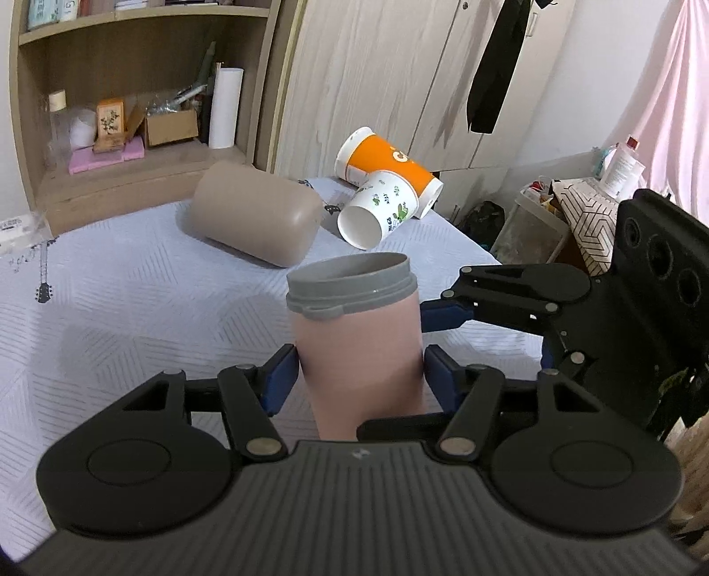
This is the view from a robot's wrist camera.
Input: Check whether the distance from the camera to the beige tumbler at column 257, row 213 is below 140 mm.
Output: no
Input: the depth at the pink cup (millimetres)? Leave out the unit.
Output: 124
